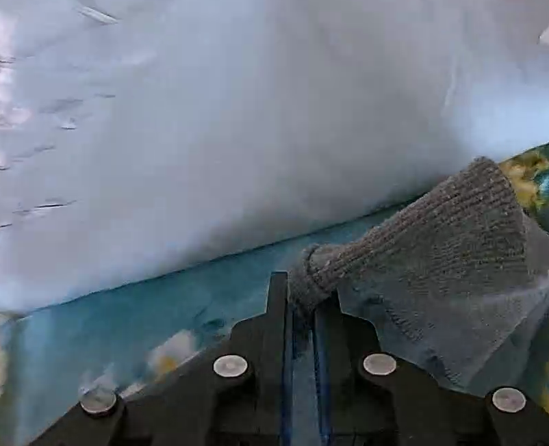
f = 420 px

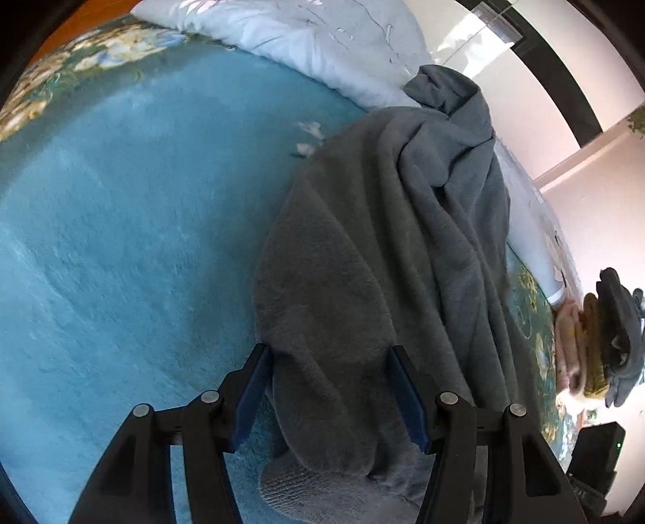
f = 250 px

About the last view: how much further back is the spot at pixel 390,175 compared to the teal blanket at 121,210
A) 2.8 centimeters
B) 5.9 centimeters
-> B) 5.9 centimeters
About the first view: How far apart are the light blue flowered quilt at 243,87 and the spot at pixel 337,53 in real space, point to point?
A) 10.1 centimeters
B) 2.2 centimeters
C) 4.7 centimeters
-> A) 10.1 centimeters
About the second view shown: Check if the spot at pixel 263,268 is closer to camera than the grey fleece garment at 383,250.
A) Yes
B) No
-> A) Yes
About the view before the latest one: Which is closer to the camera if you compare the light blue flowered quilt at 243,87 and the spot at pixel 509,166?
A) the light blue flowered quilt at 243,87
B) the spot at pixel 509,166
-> B) the spot at pixel 509,166
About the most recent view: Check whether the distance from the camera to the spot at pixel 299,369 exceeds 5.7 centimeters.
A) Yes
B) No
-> A) Yes
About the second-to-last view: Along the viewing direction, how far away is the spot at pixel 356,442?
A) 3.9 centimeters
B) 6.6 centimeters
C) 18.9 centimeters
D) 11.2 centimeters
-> B) 6.6 centimeters
